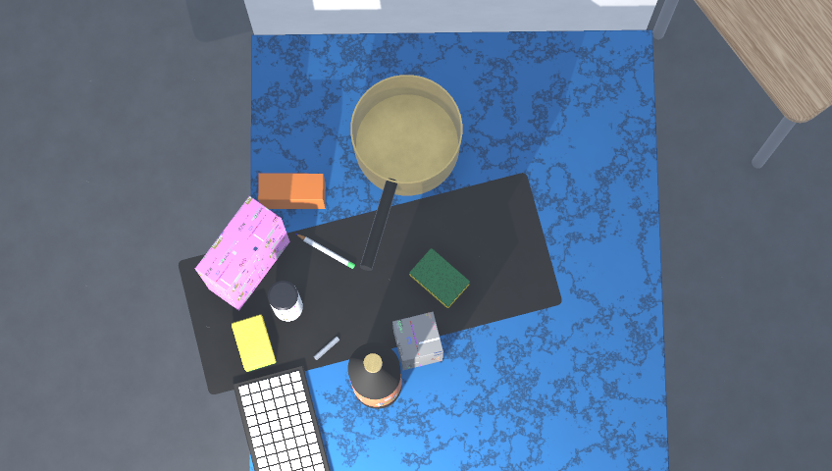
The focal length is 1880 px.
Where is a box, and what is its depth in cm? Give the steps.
Location: (418, 340)
Endpoints: (412, 317), (424, 364)
Span in pixels = √((424 - 412)² + (364 - 317)²) = 49 px
Physical span ≈ 8.6 cm
Distance from the camera = focal length · physical span / span in pixels = 1880 · 8.6 / 49 = 330.0 cm
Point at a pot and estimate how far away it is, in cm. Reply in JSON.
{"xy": [403, 142], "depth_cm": 345.6}
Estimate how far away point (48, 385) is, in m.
4.236
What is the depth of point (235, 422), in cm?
421.8
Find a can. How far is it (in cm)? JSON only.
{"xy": [285, 300], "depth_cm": 326.9}
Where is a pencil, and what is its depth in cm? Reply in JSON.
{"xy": [327, 251], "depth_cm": 341.3}
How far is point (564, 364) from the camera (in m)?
3.380
